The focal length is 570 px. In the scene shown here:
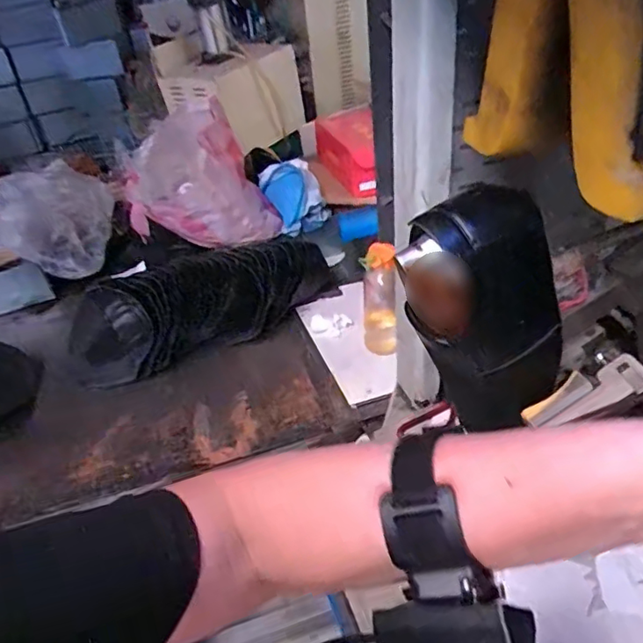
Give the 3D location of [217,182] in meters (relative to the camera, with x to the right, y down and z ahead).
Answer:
(-0.185, -0.248, 1.022)

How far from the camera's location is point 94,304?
1.06 m

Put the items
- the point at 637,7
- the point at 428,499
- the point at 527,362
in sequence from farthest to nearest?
the point at 527,362
the point at 637,7
the point at 428,499

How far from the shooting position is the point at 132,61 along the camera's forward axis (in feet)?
6.49

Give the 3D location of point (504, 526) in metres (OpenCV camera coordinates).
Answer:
(0.078, 0.087, 0.243)

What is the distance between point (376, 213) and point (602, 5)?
83.6 cm

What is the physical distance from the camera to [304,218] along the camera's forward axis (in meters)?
1.16

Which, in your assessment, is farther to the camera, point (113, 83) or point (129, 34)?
point (113, 83)

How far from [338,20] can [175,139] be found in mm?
623

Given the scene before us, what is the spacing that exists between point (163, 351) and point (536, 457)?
2.769 feet

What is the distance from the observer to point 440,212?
433 millimetres

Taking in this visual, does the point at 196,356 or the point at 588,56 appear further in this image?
the point at 196,356

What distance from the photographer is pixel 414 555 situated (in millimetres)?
262

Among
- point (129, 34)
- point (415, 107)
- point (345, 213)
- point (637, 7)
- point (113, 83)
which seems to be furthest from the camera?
point (113, 83)

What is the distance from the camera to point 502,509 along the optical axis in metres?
0.24

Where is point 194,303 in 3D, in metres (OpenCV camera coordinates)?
(-0.230, -0.033, 1.041)

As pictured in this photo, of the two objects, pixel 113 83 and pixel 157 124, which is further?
pixel 113 83

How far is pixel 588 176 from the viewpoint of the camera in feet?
1.26

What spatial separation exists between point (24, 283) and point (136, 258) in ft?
0.82

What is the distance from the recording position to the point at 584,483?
0.23 metres

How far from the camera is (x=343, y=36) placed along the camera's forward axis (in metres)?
1.49

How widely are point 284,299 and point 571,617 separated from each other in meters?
0.70

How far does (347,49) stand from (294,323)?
0.86 meters
